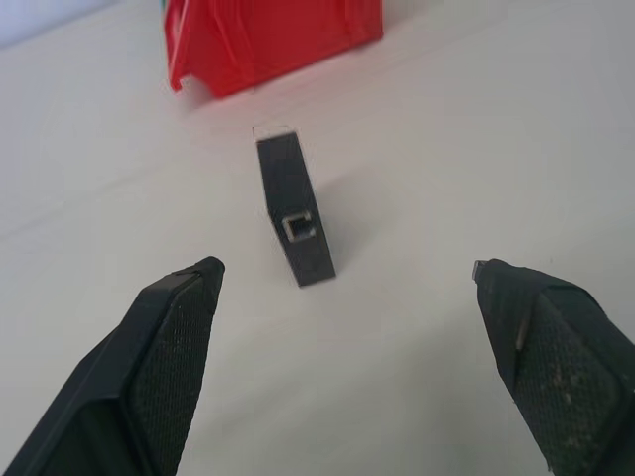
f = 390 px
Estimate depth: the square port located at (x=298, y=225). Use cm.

The depth is 14.2cm.

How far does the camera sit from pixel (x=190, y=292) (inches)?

That's 3.2in.

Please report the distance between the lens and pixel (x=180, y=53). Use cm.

Approximately 24.6cm.

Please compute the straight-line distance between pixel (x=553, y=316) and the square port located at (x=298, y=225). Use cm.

9.0cm or so.

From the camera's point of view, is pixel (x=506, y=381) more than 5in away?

No.

